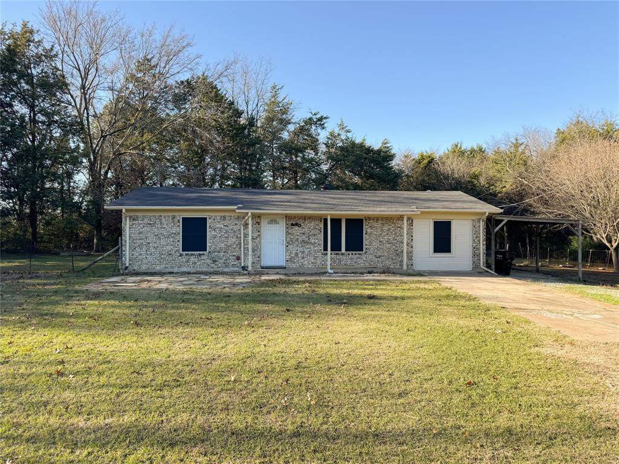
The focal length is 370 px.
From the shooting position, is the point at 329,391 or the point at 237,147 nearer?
the point at 329,391

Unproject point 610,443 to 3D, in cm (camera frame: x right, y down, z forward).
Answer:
(223, 157, 277)

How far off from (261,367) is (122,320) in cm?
321

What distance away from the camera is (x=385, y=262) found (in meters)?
14.2

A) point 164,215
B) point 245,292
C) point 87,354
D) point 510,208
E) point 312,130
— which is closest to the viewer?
point 87,354

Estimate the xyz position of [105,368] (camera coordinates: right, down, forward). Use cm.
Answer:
(-219, 146, 402)

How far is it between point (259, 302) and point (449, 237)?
370 inches

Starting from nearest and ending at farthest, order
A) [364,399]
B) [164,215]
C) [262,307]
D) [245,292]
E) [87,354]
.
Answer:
[364,399]
[87,354]
[262,307]
[245,292]
[164,215]

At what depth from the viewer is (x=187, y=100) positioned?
1058 inches

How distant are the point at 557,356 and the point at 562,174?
17295mm

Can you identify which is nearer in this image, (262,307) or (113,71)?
(262,307)

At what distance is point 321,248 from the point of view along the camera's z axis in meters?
14.1

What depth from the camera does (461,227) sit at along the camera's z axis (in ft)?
47.3

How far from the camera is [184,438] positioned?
275cm

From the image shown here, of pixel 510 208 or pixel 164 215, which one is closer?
pixel 164 215

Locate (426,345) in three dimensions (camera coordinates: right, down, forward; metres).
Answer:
(1.55, 1.51, 4.97)

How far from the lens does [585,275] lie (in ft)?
54.5

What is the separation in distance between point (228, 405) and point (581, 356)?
4.27 meters

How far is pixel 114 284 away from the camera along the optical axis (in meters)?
10.2

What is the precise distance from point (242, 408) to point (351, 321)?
132 inches

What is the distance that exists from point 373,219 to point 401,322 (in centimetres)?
842

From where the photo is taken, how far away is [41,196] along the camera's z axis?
22.3 m

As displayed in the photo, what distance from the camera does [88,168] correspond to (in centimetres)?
2483
